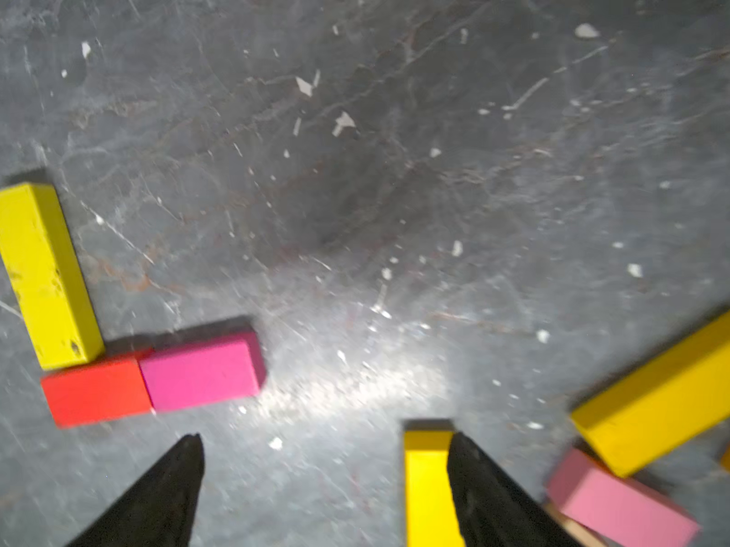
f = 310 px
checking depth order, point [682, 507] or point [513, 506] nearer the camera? point [513, 506]
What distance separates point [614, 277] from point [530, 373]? about 5.8 centimeters
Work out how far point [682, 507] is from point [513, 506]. about 19.7 centimeters
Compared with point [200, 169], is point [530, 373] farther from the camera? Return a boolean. true
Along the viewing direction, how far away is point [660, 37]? about 14.5 centimeters
